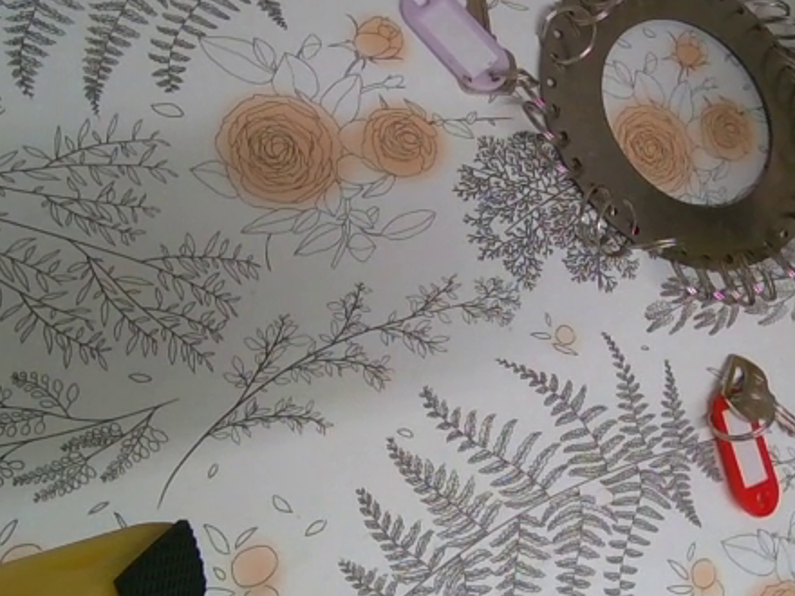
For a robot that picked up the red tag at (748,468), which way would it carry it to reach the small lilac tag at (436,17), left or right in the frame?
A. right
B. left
B
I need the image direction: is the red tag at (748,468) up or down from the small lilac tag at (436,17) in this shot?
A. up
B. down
B
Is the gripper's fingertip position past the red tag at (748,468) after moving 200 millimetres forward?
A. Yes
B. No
A
